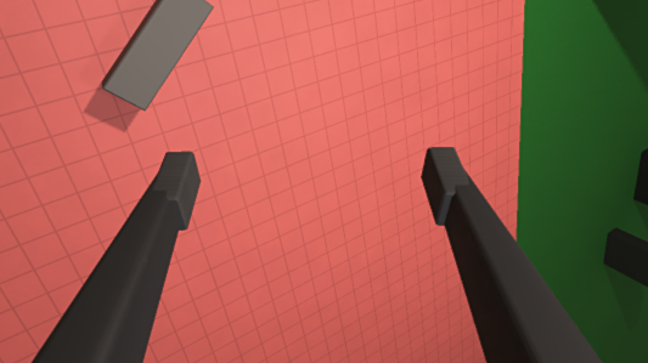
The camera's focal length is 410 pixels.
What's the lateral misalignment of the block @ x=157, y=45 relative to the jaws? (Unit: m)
0.13 m left
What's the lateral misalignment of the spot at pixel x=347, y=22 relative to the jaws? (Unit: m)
0.04 m right
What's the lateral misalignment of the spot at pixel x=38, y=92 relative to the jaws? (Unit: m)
0.22 m left
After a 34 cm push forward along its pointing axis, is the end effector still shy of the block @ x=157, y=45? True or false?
false
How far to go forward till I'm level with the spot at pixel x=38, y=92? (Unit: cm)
around 19 cm
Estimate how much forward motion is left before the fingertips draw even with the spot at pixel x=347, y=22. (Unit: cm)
around 34 cm
